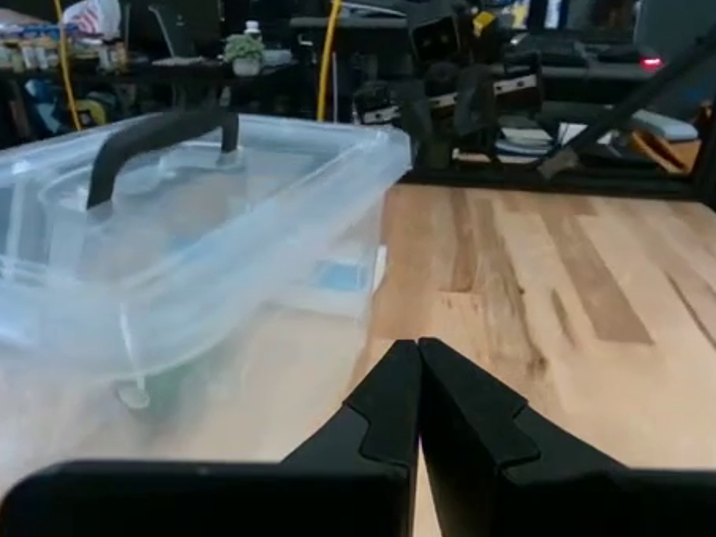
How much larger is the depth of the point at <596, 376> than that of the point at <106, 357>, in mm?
214
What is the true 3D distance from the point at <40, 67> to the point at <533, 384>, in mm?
2721
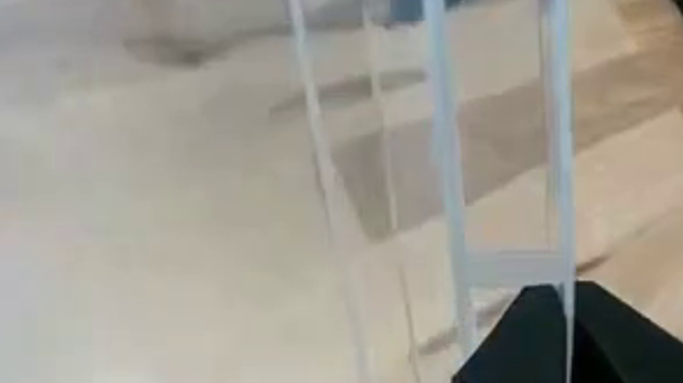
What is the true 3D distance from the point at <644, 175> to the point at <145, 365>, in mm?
302
